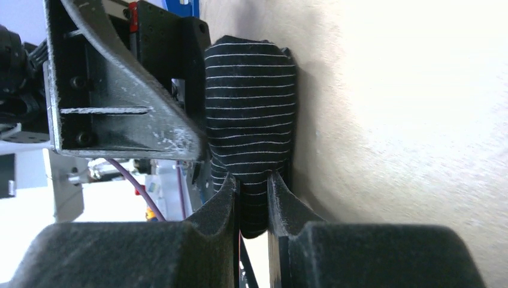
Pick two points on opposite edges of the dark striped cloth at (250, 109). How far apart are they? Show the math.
Real size ≈ 10.1 cm
Opposite edges: (250, 40), (252, 237)
Size in the image = √((252 - 250)² + (237 - 40)²) = 197 px
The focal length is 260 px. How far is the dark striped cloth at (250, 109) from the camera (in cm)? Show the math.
Depth = focal length · real size / size in the image = 260 · 10.1 / 197 = 13.3 cm
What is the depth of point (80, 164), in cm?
110.2
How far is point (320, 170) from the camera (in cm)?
13.4
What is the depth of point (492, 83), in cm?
6.8
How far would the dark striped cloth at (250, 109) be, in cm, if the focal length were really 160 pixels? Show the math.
Depth = focal length · real size / size in the image = 160 · 10.1 / 197 = 8.2 cm
